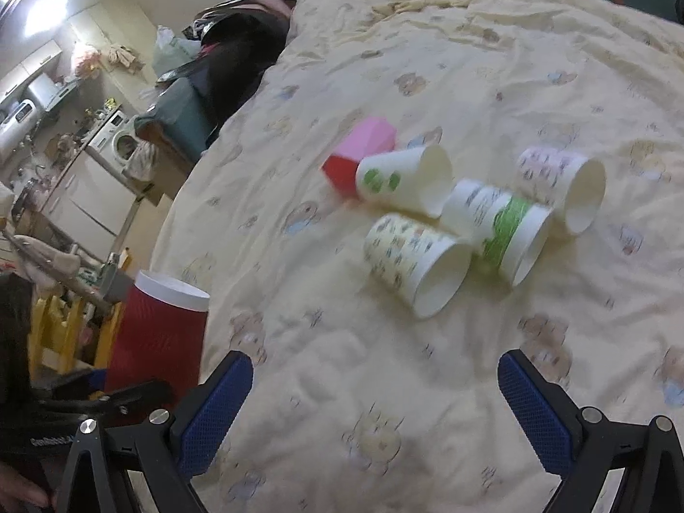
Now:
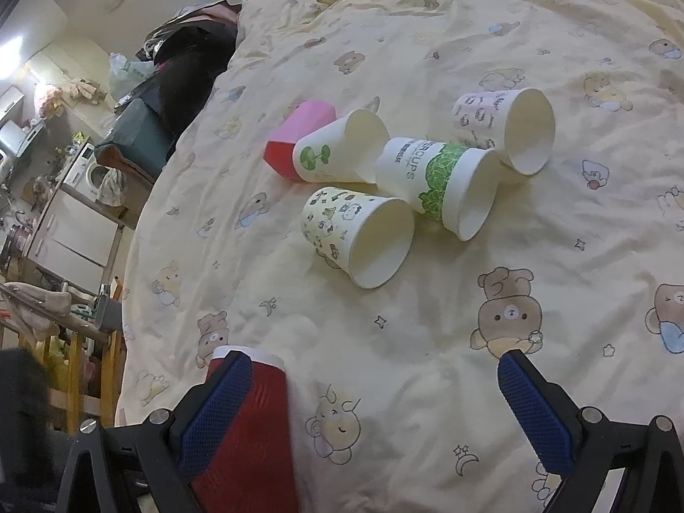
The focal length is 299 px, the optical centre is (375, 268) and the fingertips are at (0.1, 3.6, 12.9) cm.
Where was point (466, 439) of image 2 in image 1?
[494, 463]
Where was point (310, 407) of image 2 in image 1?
[350, 421]
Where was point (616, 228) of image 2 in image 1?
[642, 292]
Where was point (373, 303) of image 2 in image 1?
[424, 331]
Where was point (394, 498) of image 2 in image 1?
[420, 511]
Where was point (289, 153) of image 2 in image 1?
[353, 171]
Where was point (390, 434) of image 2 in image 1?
[426, 453]
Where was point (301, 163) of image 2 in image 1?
[365, 183]
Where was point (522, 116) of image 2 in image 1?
[582, 182]
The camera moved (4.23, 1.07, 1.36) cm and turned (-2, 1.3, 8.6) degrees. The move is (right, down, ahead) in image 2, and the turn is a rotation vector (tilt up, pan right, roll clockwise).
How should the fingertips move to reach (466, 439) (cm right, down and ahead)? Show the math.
Match in image 1: (494, 463)
Lens distortion: too large to triangulate
Depth by eye: about 15.6 cm
Right of the camera: about 5.6 cm
Down from the camera: about 10.5 cm
Offset = (right, down, depth) - fingertips = (5.6, 10.5, 15.6) - (0.1, 3.6, 12.9) = (5.5, 6.9, 2.7) cm
Between the fingers? no
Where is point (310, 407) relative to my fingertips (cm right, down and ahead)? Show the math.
Match in image 1: (350, 421)
Lens distortion: too large to triangulate
Depth by eye: about 20.6 cm
Right of the camera: about -4.9 cm
Down from the camera: about 10.5 cm
Offset = (right, down, depth) - fingertips = (-4.9, 10.5, 20.6) - (0.1, 3.6, 12.9) = (-5.0, 6.9, 7.7) cm
Between the fingers? no
